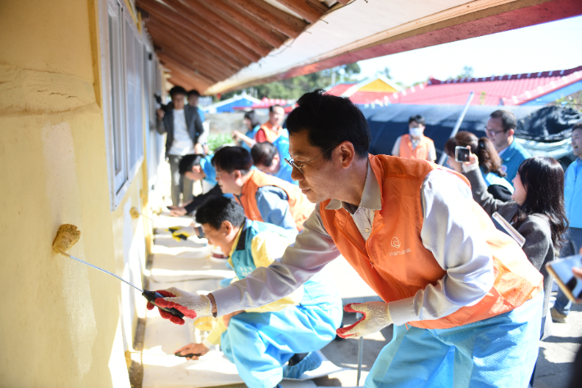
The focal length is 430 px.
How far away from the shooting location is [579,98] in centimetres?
610

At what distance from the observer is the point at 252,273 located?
1856mm

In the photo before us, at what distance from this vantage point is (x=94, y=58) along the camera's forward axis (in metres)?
1.81

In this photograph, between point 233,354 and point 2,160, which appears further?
point 233,354

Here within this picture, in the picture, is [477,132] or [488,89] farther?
[488,89]

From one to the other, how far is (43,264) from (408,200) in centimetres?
106

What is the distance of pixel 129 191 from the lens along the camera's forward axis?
3232mm

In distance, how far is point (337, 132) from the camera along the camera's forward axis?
145cm

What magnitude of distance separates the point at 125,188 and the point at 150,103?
140 inches

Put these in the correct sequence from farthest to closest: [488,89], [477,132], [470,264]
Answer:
[488,89] → [477,132] → [470,264]

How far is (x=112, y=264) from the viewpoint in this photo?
6.55 feet

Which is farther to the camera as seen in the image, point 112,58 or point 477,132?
point 477,132

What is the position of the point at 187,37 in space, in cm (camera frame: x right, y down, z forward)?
(-129, -195, 535)

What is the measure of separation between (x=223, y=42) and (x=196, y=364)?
129 inches

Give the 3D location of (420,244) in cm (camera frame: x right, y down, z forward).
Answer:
(43, 17, 143)

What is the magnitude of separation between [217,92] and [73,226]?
34.1 ft

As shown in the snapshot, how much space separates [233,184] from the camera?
330 cm

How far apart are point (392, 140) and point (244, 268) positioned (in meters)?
6.32

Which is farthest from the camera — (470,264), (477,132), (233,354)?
(477,132)

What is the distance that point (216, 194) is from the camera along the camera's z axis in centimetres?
433

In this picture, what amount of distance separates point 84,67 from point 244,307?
3.77ft

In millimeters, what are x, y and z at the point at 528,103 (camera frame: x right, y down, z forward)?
(3775, -1434, 6840)

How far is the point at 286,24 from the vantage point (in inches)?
111
